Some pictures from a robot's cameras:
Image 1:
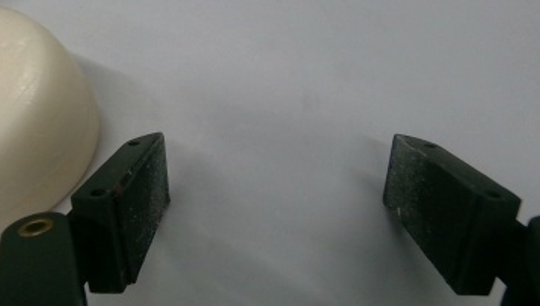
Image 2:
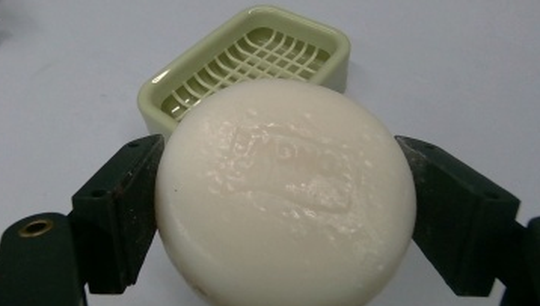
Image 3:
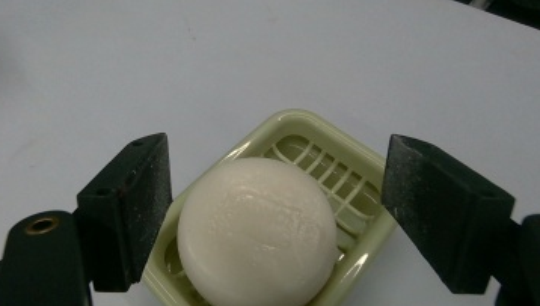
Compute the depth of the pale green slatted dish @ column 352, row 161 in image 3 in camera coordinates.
Roughly 178 mm from the viewpoint.
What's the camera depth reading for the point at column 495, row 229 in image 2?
About 71 mm from the camera.
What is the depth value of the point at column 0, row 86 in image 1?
75 mm from the camera.
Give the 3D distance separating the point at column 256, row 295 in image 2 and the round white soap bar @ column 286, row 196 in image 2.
I get 22 mm.
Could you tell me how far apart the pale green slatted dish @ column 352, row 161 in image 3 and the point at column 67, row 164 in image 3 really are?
Estimated: 176 mm.
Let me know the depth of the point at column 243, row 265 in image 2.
I'd estimate 69 mm.
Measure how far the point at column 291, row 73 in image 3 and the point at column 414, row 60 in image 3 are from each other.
About 96 mm, straight-line.
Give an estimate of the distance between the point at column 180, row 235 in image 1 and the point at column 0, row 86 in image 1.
Around 62 mm, point to point.
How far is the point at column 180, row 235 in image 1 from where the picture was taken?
Estimated at 100 mm.
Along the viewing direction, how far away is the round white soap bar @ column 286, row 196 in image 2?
Somewhere near 75 mm.
